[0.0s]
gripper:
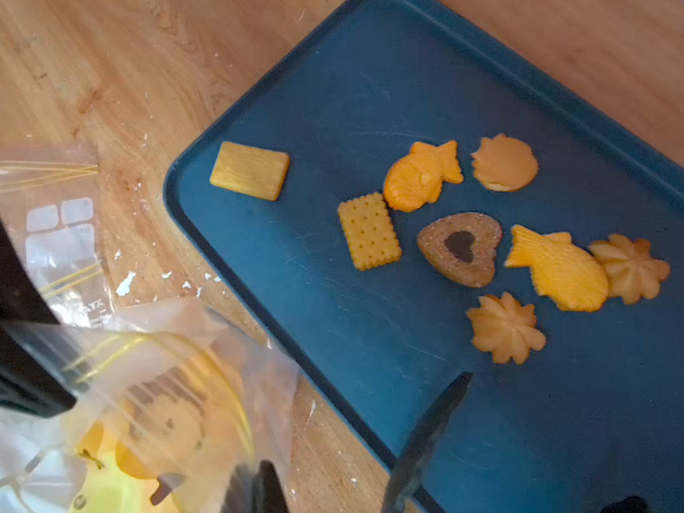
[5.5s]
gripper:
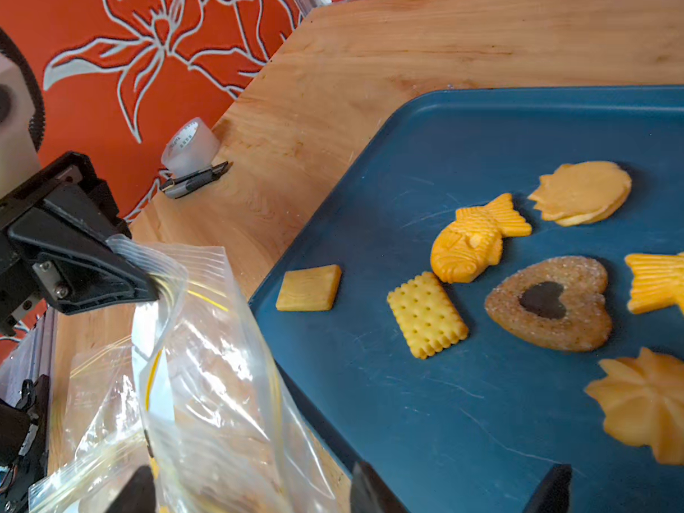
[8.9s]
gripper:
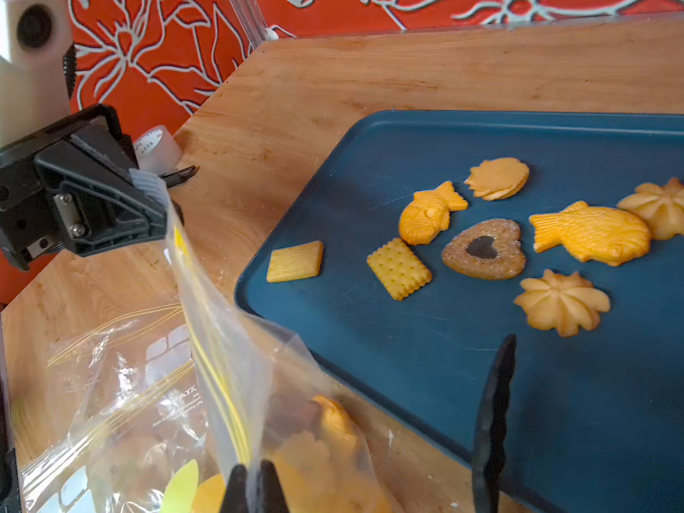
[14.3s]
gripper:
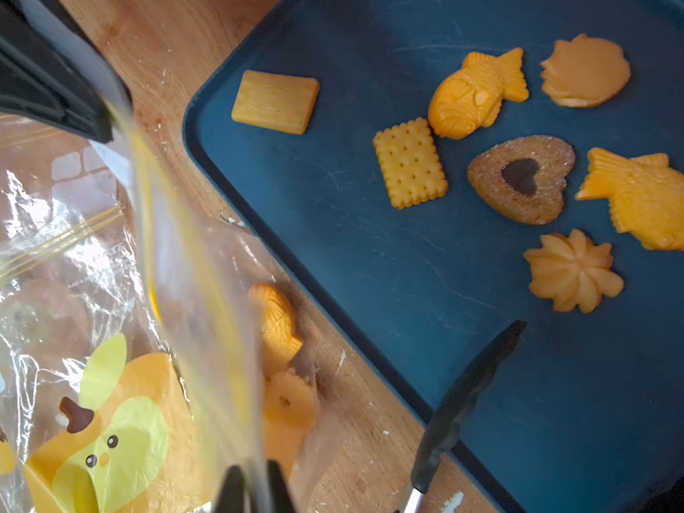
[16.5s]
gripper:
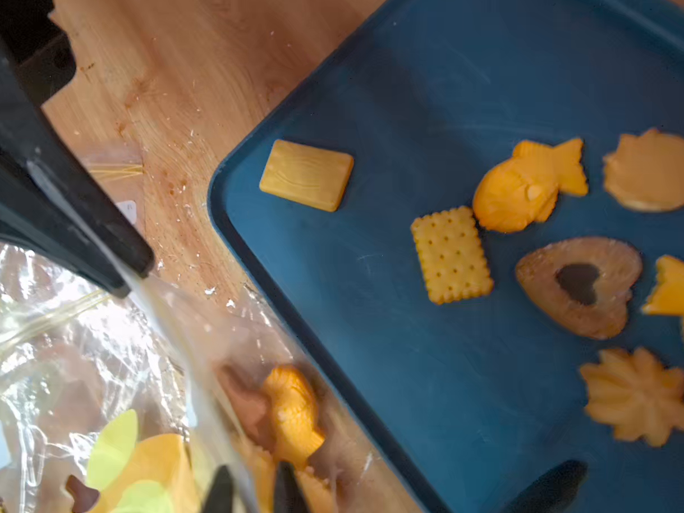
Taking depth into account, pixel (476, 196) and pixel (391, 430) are 5.3 inches apart.
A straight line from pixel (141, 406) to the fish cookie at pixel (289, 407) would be 4.3 inches long.
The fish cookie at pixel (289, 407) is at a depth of 8.8 inches.
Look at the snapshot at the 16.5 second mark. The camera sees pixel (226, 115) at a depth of 11.0 inches.
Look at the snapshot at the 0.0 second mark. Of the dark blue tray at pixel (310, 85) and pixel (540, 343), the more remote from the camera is the dark blue tray at pixel (310, 85).
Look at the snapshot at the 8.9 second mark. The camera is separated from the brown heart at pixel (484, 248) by 12.2 inches.
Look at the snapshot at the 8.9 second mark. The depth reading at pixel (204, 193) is 20.7 inches.
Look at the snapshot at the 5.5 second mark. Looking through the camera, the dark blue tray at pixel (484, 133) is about 12.8 inches away.
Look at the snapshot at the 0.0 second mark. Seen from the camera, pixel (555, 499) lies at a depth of 10.1 inches.
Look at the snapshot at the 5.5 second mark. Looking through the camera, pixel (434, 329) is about 9.6 inches away.
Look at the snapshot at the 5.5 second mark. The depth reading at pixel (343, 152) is 16.4 inches.
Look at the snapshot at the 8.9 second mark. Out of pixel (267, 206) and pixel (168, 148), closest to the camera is pixel (267, 206).
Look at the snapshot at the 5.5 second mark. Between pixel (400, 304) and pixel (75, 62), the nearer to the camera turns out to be pixel (400, 304).
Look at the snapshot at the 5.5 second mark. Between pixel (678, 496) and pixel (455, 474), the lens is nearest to pixel (678, 496).
